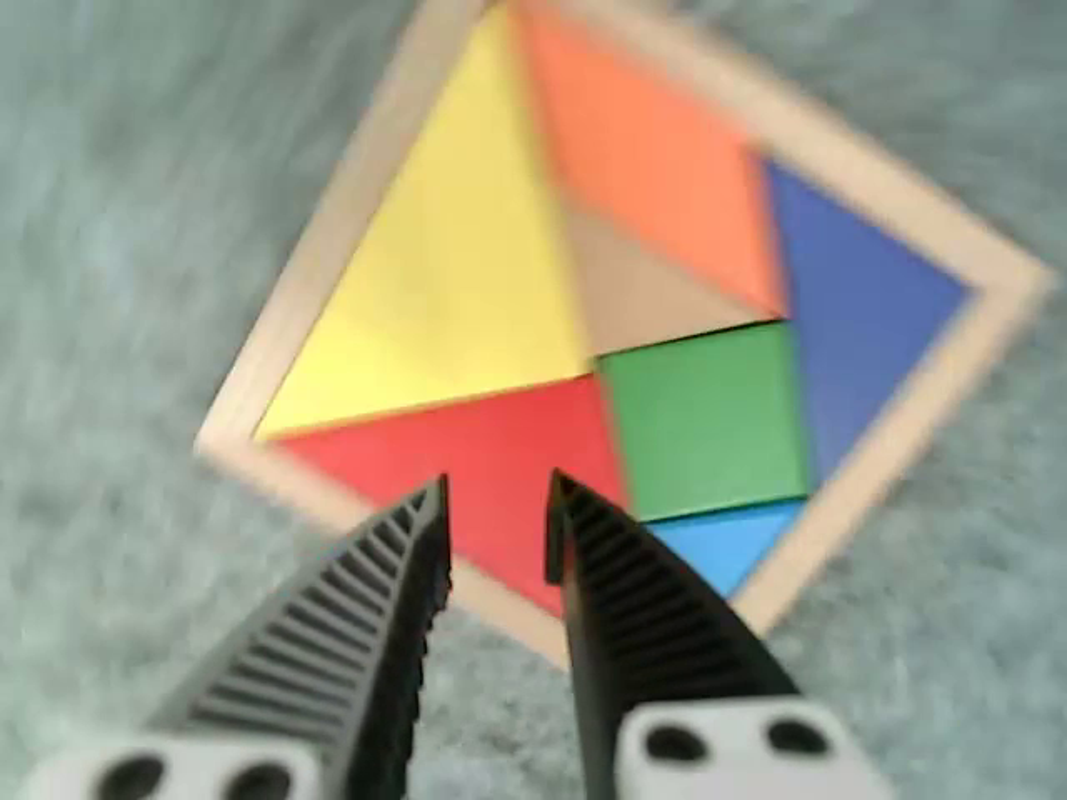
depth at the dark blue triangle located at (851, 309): 5.3 in
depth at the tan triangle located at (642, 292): 5.3 in
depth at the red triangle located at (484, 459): 5.8 in
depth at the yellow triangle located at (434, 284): 5.4 in
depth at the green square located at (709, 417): 5.6 in
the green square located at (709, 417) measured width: 1.3 in
